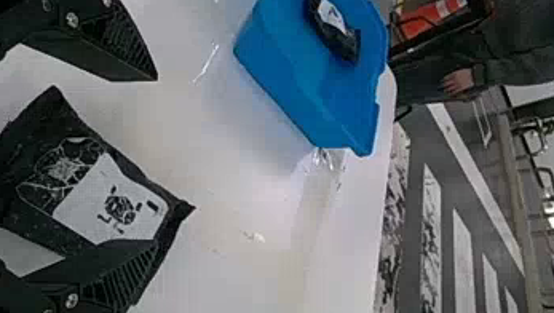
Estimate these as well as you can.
Could you estimate how far the loose packet at (85, 187) is from the camera? Use a full sentence.
The estimated depth of the loose packet at (85, 187) from the camera is 227 mm.

Is it the case that pixel (11, 138) lies farther from the camera than pixel (355, 305)?
No.

How far does pixel (245, 79) lie from the point of view of this shot? Use a full sentence.
The z-distance from the camera to pixel (245, 79) is 420 mm.

How far away from the viewer does pixel (299, 117) sit? Use a full sentence.
The depth of pixel (299, 117) is 451 mm.

